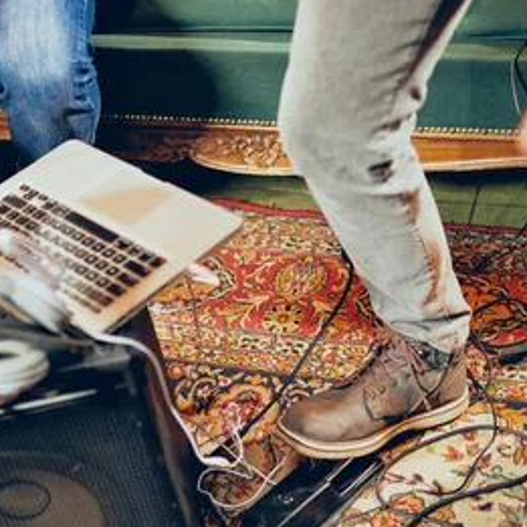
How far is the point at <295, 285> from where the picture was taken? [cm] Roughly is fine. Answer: around 237 cm
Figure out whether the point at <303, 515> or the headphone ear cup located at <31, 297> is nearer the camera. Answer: the headphone ear cup located at <31, 297>
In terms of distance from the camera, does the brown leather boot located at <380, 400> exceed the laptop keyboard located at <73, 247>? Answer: yes
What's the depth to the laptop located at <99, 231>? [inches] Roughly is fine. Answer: around 70 in
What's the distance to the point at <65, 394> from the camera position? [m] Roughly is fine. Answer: around 1.64 m
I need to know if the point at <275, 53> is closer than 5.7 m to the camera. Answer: yes
